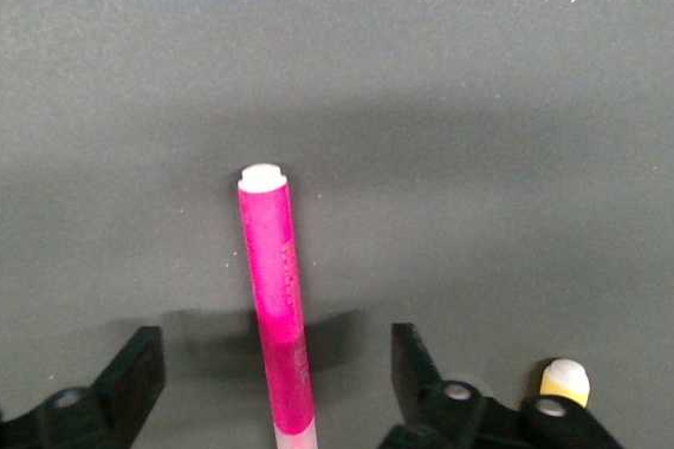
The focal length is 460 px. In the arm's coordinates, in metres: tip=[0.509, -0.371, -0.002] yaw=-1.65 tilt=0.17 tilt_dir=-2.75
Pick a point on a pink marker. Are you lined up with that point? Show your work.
Pink marker: at (277, 290)
Spot straight below the gripper: (278, 360)
Error right in the picture ≈ 0.001 m
Error up in the picture ≈ 0.030 m
Picture right, in the arm's axes = (cos(yaw), sin(yaw)) = (cos(-1.65), sin(-1.65)) = (-0.079, -0.997)
Picture up, in the arm's axes = (-sin(yaw), cos(yaw)) = (0.997, -0.079)
Move = error right × picture right + error up × picture up = 0.001 × (-0.079, -0.997) + 0.030 × (0.997, -0.079) = (0.030, -0.003) m
Goal = tip + move = (0.509, -0.371) + (0.030, -0.003) = (0.539, -0.374) m
Length of the move = √(0.030² + (-0.003)²) = 0.030 m
Lined up (within 0.02 m)? 0.030 ≥ 0.02, so no
